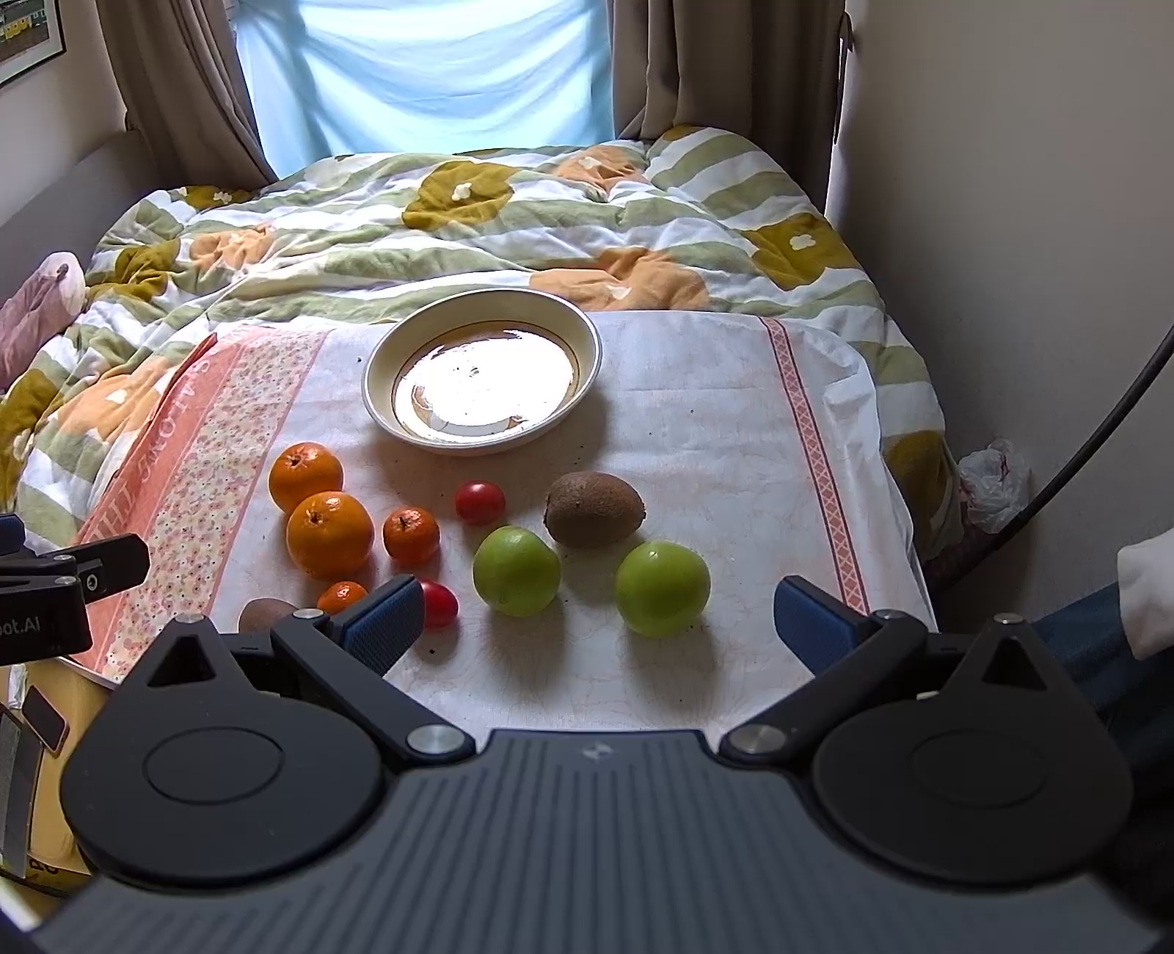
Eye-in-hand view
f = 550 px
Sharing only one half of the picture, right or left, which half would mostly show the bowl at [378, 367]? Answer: left
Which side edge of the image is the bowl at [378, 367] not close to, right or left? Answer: right
